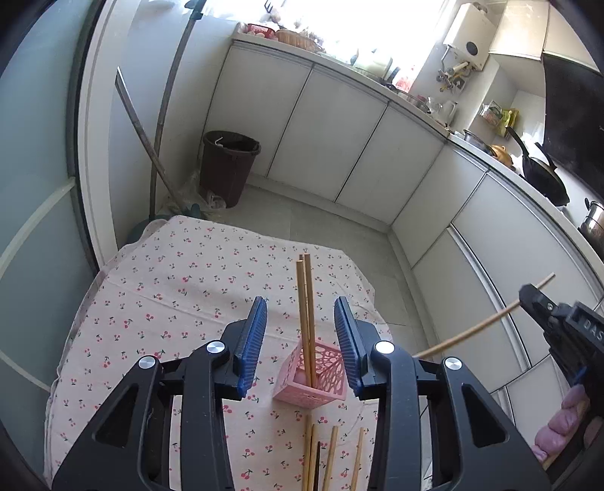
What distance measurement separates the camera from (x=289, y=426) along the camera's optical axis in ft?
0.880

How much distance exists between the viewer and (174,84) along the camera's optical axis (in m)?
0.516

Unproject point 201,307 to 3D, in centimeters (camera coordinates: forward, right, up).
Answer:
(36.2, -17.0, -10.3)

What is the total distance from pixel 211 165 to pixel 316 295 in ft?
2.263

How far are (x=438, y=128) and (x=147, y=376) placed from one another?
1345 millimetres

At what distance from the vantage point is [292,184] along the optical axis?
1.210 metres

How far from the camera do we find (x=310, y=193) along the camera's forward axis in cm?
125.0

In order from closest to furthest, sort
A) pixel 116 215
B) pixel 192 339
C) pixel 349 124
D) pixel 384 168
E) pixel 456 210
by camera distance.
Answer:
pixel 192 339
pixel 116 215
pixel 456 210
pixel 349 124
pixel 384 168

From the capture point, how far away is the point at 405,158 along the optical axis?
1086mm

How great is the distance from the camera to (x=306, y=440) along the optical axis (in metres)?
0.256

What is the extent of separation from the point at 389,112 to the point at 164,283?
3.710ft

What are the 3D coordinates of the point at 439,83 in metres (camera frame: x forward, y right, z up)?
(1.167, 1.016, 1.202)

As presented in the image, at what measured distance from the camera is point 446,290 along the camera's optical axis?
828 mm

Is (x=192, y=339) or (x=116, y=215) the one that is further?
(x=116, y=215)

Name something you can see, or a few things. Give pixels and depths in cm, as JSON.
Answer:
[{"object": "pink openwork holder", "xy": [315, 378], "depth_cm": 28.7}, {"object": "cherry-print tablecloth", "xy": [169, 302], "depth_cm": 34.1}, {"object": "brown bin", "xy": [228, 166], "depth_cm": 84.5}]

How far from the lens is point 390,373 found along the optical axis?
6.3 centimetres

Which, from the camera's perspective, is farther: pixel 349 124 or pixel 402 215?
pixel 402 215

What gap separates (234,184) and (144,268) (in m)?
0.639
